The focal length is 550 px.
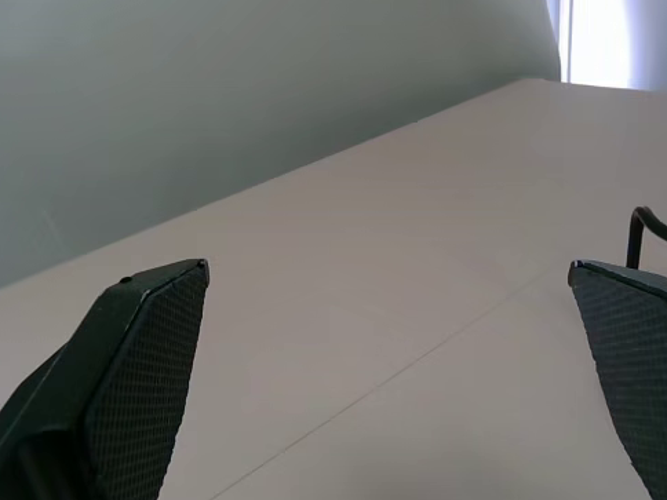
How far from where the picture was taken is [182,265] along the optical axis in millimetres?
95

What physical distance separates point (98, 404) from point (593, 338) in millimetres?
83

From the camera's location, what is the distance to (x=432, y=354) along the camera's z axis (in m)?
0.39

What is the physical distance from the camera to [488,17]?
941 mm

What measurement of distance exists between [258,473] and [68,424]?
0.976 feet

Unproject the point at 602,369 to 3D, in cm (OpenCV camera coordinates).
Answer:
(4.7, 2.1, 9.5)

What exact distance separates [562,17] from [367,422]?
0.97 meters

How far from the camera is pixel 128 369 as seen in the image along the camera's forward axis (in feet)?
0.22

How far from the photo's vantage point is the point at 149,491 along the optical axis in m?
0.07

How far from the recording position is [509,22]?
0.97 metres

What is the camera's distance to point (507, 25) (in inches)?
38.04

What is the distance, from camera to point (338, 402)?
0.37 metres

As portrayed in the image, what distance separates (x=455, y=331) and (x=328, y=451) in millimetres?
133

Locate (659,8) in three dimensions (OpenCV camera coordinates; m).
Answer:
(0.563, -0.417, 0.920)

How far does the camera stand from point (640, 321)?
8.2 centimetres

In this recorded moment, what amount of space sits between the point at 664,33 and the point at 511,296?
77.9 centimetres

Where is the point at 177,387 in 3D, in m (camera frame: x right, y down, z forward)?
(-0.025, 0.022, 0.086)
